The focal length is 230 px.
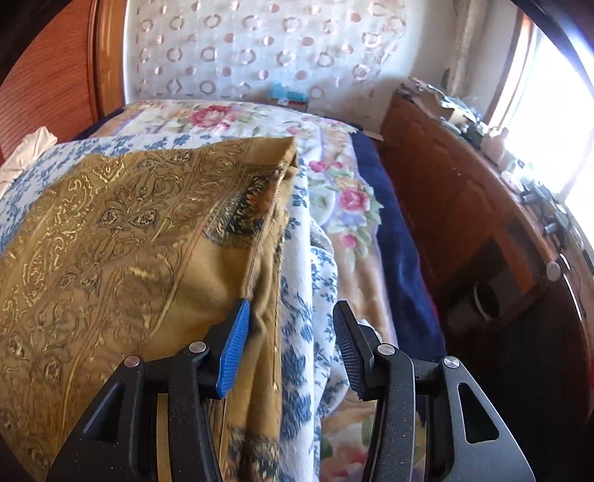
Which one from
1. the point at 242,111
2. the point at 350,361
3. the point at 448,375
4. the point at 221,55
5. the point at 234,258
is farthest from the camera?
the point at 221,55

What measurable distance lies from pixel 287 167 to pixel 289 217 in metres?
0.045

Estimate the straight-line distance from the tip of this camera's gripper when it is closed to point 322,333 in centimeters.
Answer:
25.1

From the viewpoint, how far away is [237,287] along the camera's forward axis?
0.129 metres

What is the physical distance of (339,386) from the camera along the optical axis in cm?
30.4

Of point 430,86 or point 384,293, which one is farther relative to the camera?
point 430,86

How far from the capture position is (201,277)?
0.125 meters

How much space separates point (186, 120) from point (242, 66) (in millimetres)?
1010

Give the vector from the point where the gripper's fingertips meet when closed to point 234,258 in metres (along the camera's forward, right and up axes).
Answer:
(0.010, -0.036, 0.029)

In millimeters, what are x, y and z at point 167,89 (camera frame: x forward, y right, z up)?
(1480, -1107, 1409)

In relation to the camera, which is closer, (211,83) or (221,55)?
(221,55)

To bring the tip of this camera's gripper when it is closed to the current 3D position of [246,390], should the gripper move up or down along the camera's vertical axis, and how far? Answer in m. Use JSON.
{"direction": "down", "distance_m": 0.039}

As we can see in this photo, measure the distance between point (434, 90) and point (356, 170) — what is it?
1.024 meters

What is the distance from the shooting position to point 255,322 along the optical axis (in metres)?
0.122

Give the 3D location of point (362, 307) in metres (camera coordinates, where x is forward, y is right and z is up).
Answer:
(0.450, 0.150, -0.129)

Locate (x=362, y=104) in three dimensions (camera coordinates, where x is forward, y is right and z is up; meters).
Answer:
(1.619, 0.610, 1.215)

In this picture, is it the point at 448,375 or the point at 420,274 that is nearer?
the point at 448,375

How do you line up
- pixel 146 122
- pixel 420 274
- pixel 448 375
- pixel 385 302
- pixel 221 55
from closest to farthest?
1. pixel 448 375
2. pixel 385 302
3. pixel 420 274
4. pixel 146 122
5. pixel 221 55

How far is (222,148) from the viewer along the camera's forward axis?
0.651 ft

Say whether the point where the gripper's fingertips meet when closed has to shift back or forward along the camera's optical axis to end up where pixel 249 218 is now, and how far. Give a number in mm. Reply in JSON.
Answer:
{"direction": "forward", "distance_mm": 28}

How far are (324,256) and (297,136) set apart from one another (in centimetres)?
68.6

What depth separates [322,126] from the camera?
1085 mm

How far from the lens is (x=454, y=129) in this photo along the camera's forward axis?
994 millimetres

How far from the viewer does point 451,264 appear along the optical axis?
93.7cm

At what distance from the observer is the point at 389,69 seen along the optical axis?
1348 mm

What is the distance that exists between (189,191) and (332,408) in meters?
0.346

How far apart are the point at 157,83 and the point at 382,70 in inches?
77.36
